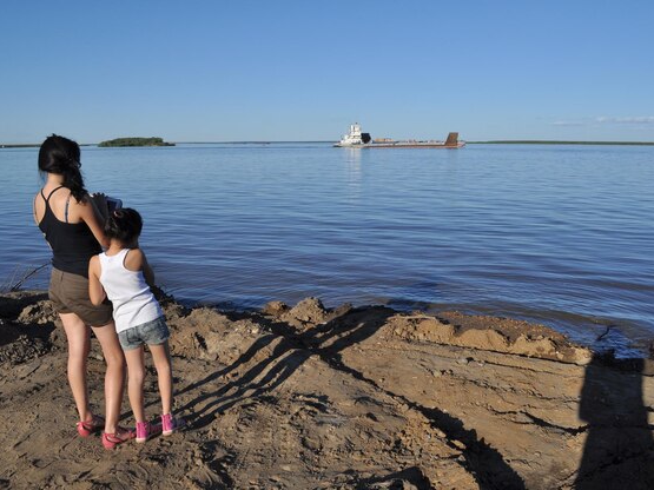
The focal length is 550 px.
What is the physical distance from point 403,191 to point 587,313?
18.0 meters

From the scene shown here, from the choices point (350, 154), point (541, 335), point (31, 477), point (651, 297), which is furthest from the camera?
point (350, 154)

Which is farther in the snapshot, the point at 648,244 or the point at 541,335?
the point at 648,244

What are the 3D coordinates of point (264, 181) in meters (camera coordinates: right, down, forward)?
(-3.46, -3.50, 30.68)

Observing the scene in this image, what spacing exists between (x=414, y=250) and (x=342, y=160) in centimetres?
4849

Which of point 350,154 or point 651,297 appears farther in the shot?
point 350,154

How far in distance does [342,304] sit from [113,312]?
510 centimetres

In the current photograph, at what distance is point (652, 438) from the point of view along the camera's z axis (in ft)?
12.7

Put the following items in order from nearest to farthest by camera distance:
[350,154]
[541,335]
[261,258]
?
[541,335], [261,258], [350,154]

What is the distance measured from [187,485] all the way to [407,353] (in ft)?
8.66

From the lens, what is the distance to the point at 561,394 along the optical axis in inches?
178

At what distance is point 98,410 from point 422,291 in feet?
19.4

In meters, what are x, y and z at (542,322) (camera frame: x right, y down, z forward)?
(2.93, 1.05, 7.49)

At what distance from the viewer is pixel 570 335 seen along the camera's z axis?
7014 mm

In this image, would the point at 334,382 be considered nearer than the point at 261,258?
Yes

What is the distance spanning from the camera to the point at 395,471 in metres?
3.32

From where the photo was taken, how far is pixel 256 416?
12.7 ft

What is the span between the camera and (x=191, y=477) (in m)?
3.21

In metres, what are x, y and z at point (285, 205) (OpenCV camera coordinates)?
(-1.50, -1.44, 20.15)

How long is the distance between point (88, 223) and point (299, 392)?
6.70 feet

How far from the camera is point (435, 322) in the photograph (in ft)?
20.1

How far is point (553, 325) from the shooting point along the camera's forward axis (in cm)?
737

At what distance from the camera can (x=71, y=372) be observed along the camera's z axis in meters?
3.69
